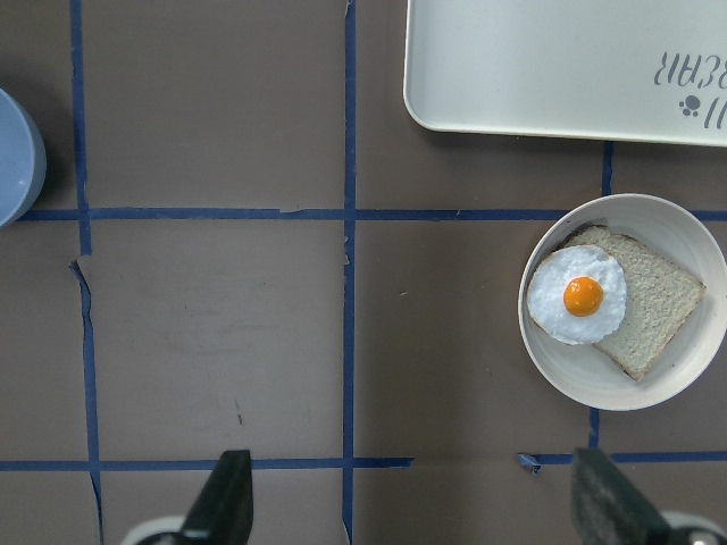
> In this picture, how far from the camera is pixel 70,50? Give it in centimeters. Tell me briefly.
Close to 46.1 cm.
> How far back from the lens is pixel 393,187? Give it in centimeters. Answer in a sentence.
It's 48.5 cm away.
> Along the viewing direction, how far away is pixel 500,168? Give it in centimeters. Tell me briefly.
Estimated at 48.7 cm.
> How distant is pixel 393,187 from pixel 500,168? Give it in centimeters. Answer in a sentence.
That's roughly 10.0 cm.
